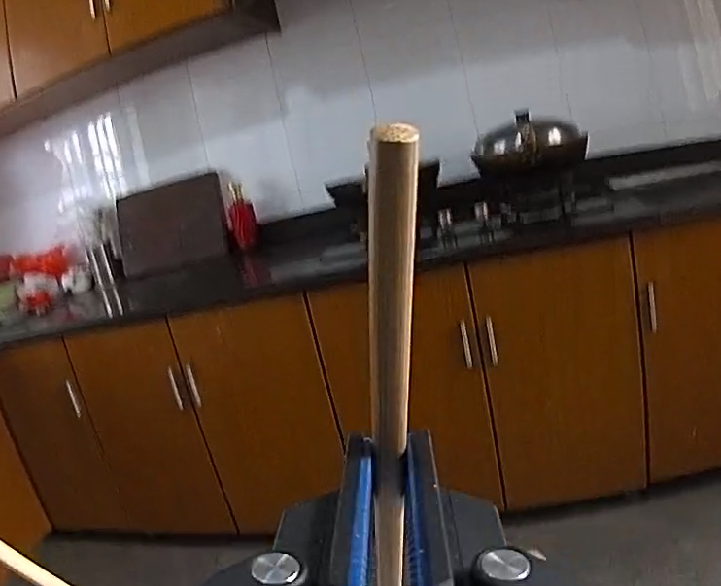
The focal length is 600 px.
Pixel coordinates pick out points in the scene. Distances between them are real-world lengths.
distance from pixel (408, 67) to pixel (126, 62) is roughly 2.9 feet
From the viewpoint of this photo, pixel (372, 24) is 5.8 feet away.
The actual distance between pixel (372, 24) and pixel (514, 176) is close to 2.4 feet.
